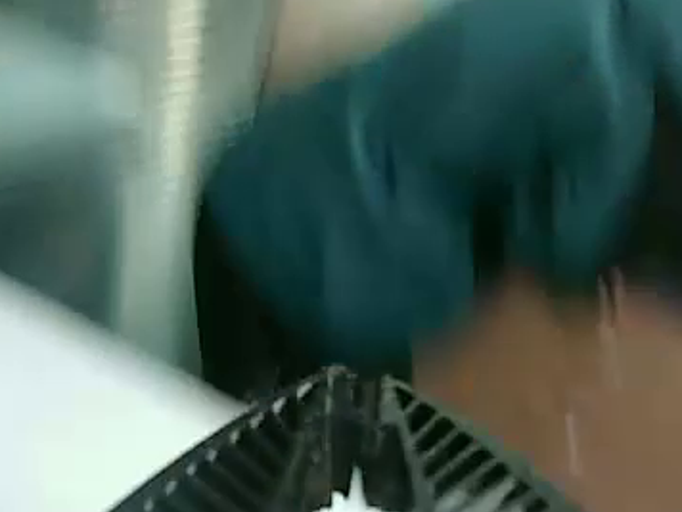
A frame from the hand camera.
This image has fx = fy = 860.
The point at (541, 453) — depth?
Along the camera's viewing axis, the point at (541, 453) is 1373 millimeters out.
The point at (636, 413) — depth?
Along the camera's viewing axis, the point at (636, 413) is 1275 millimeters out.
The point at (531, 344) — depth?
Along the camera's viewing axis, the point at (531, 344) is 1313 millimeters out.
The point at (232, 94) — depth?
Along the camera's viewing axis, the point at (232, 94) is 1209 millimeters out.
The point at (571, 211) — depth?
Along the camera's viewing axis, the point at (571, 211) is 759 millimeters out.
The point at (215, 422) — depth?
Along the camera's viewing axis, the point at (215, 422) is 638 millimeters out.
